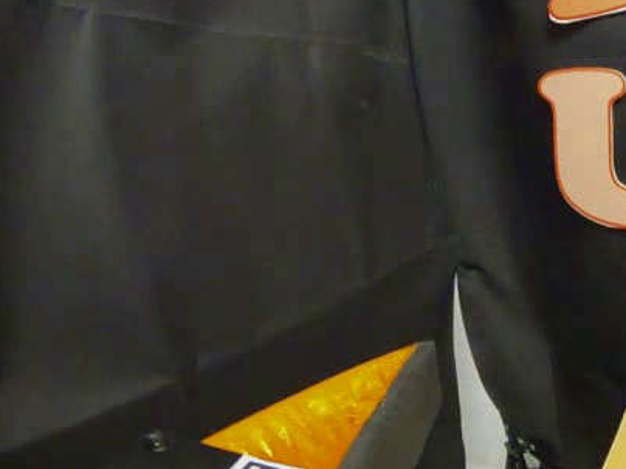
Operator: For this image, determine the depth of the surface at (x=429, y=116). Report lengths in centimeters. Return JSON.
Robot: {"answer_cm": 91.6}
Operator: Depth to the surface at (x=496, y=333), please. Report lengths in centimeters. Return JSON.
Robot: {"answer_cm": 97.7}
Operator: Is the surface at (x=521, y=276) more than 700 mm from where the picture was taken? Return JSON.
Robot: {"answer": true}
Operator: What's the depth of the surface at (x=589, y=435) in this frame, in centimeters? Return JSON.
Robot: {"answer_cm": 99.2}
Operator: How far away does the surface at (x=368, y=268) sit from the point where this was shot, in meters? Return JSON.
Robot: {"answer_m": 0.742}
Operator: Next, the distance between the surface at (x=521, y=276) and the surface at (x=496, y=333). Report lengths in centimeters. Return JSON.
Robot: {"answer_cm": 15.4}
